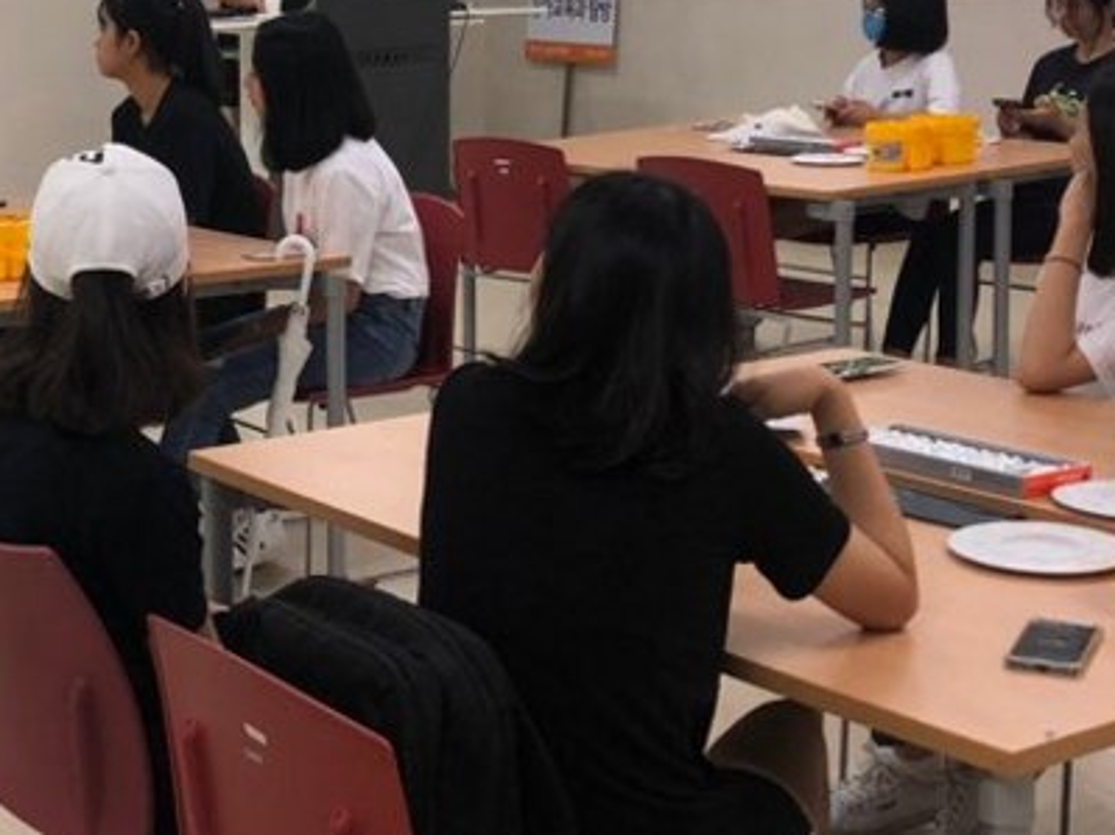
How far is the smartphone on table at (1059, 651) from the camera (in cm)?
194.3
